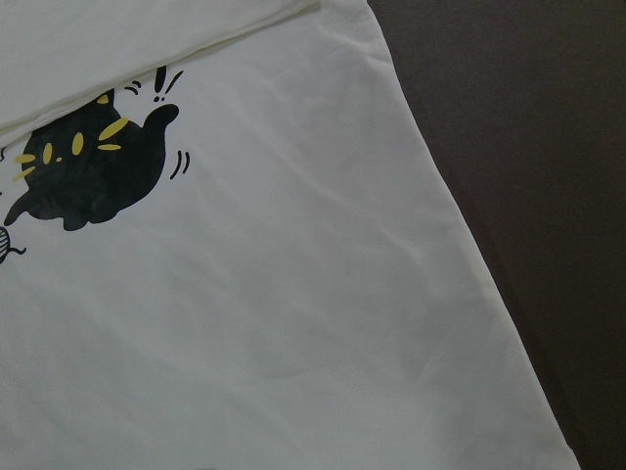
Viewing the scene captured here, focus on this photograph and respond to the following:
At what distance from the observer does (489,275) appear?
0.228 metres

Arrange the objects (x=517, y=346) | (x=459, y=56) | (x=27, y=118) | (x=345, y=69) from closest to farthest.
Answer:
(x=517, y=346) < (x=459, y=56) < (x=345, y=69) < (x=27, y=118)

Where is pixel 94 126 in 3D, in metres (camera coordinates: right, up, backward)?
(-0.172, 0.083, -0.353)

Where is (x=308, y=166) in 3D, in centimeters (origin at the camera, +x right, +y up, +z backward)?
(-0.3, 4.1, -28.0)

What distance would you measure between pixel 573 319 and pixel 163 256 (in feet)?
0.777

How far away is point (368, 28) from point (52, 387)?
1.024ft

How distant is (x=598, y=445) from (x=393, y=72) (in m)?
0.222

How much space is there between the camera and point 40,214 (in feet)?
1.127

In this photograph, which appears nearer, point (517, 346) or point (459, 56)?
point (517, 346)

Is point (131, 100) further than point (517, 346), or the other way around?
point (131, 100)

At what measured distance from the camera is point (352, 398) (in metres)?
0.233

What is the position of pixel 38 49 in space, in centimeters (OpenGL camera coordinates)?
(-24.5, 16.4, -40.0)

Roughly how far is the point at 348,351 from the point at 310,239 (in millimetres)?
67

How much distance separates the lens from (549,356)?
21.1 centimetres

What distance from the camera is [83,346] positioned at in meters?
0.296

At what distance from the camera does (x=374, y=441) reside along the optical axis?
0.224 m

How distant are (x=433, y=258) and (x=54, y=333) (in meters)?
0.255

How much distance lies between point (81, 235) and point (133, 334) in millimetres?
90

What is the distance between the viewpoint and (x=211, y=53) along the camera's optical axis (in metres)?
0.334

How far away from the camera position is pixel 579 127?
23.5 centimetres

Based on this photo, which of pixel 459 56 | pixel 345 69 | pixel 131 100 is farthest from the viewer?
pixel 131 100

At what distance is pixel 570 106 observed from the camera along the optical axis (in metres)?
0.240

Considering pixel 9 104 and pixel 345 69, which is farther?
pixel 9 104
